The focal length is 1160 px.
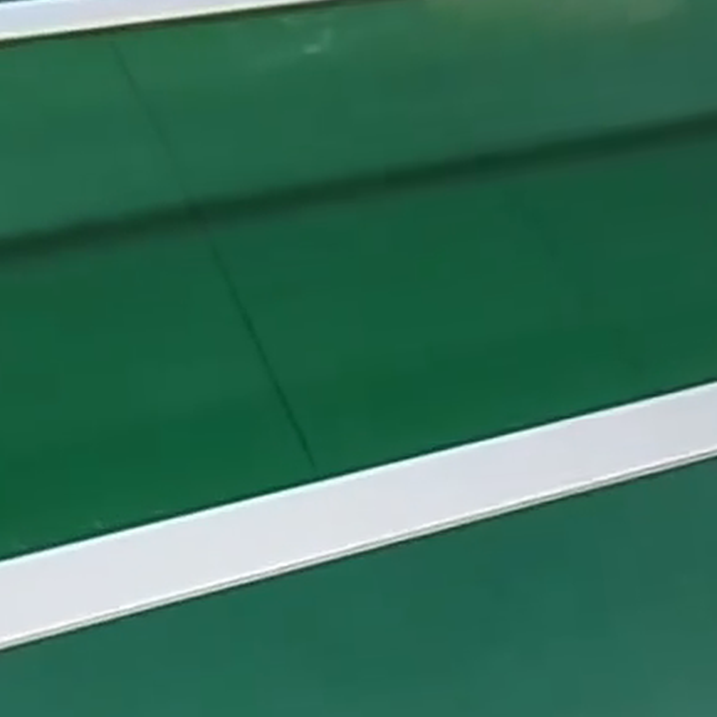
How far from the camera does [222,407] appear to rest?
22.56 inches

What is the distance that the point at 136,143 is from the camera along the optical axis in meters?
0.744

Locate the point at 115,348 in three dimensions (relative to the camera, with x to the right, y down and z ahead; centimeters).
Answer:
(-12.6, -0.5, 59.0)

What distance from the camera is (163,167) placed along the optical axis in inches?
29.51

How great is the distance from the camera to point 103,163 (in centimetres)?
73.1

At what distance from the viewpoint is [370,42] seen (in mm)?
1051

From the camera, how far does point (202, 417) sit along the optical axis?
57.0 centimetres

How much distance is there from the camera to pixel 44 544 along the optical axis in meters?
0.515

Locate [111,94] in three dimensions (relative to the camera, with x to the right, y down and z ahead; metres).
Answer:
(-0.163, -0.173, 0.758)

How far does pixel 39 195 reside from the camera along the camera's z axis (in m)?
0.707

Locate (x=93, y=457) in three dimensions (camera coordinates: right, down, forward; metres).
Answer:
(-0.128, 0.048, 0.551)

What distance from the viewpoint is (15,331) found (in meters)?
0.586
